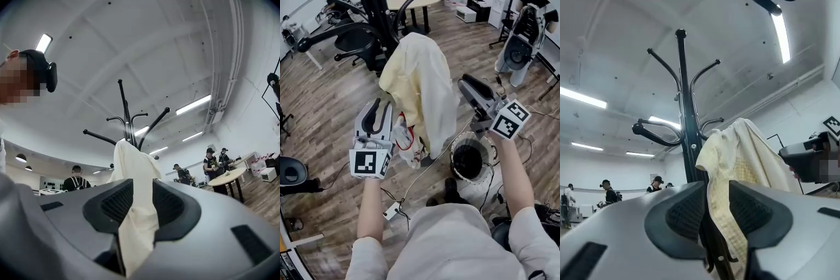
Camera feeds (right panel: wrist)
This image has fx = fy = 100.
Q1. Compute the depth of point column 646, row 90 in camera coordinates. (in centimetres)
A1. approx. 254.1 cm

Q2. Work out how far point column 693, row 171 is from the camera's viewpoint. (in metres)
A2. approx. 0.212 m

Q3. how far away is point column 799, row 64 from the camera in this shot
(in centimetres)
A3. approx. 173.2 cm

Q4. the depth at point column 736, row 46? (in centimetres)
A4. approx. 184.8 cm

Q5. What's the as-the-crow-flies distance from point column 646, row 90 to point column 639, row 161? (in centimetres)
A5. approx. 399.4 cm

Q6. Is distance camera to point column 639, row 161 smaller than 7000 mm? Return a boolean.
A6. true

